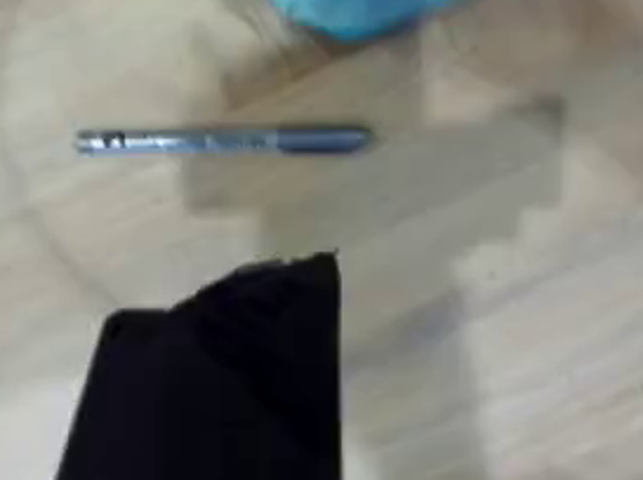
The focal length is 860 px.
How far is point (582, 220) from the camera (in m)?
0.461
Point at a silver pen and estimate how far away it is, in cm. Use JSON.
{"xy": [281, 137], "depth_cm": 42.9}
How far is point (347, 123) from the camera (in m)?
0.437
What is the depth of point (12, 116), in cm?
41.8
